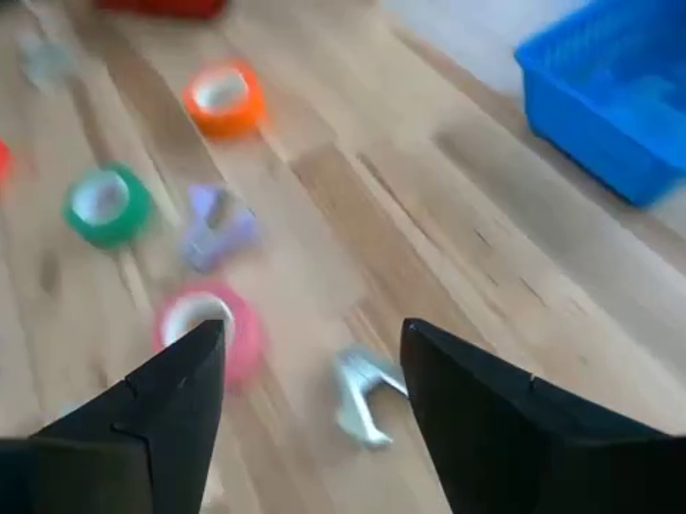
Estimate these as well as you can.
If horizontal pixel positions are counted from the image's right edge, is the pink tape roll located at [205, 300]'s value smaller or larger than the gripper's?
larger
Would lifting the blue basket located at [625, 64] straight up in the picture leave it on the left side of the image?
no
